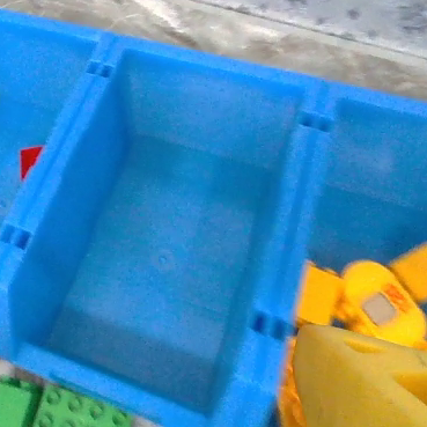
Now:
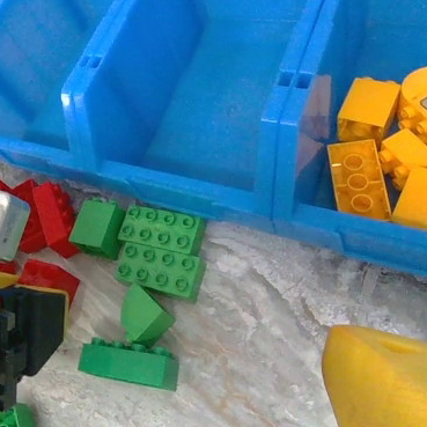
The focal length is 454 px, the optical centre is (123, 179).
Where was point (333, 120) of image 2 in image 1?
hidden
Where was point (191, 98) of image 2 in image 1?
[116, 236]
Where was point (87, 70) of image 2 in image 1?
[12, 249]
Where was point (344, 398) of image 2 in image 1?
on the gripper
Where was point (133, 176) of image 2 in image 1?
[59, 372]
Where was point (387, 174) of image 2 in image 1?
hidden
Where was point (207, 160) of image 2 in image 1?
[135, 323]
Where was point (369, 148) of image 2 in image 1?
hidden
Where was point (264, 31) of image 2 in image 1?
[196, 163]
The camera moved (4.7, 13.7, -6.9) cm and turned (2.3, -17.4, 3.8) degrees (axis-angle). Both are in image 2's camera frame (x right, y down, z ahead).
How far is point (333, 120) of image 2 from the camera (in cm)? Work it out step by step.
Same point in image 1: hidden, so can't triangulate
Estimated depth ≈ 32.8 cm
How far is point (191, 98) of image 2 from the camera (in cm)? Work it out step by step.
Same point in image 1: (116, 236)
Lens distortion: small
With the camera's turn undone = (116, 236) rotated by (-2.3, 17.4, -3.8) degrees = (263, 253)
Disparity in y = 253 - 98 = 155 px
Pixels from centre = 253 - 179 = 74 px
Depth = (focal length × move down - pixels from centre × move ahead) / disparity = (454 × 13.7 - 74 × (-6.9)) / 155 = (6219.8 - (-510.6)) / 155 = 6730.4 / 155 = 43.4 cm
